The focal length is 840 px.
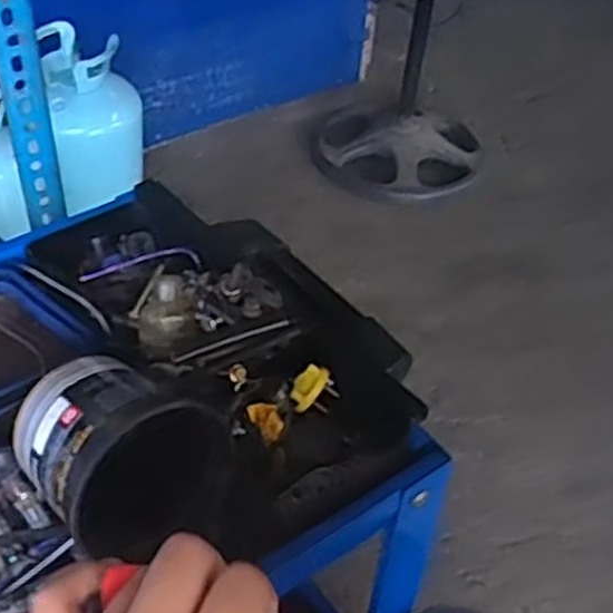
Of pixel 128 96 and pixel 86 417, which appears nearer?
pixel 86 417

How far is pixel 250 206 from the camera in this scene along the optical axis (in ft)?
5.942

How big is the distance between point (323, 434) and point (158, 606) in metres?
0.256

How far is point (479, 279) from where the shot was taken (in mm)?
1806

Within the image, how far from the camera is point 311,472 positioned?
0.510 m

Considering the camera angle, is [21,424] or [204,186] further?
[204,186]

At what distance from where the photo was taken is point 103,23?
164.4 centimetres

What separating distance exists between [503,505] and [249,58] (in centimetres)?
113.3

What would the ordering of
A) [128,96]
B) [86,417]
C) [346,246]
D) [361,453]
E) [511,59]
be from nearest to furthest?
[86,417], [361,453], [128,96], [346,246], [511,59]

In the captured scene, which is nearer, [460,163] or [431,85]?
[460,163]

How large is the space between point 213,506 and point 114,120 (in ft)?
3.893

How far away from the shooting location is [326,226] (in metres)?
1.792

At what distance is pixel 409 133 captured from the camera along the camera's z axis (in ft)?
6.103

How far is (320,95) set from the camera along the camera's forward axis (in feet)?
6.792

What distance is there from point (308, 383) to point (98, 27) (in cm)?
132.8

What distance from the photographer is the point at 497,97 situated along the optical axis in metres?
2.061

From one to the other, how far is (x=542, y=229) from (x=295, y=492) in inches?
57.46

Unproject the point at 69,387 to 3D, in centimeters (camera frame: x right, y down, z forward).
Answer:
(-13.1, 4.5, 45.3)

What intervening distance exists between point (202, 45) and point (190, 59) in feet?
0.135

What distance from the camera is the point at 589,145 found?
194.3cm

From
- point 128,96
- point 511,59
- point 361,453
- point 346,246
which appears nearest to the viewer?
point 361,453

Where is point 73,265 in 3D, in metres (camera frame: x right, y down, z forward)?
(-0.181, -0.031, 0.638)

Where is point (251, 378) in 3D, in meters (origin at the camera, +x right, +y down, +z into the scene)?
(-0.037, 0.047, 0.546)
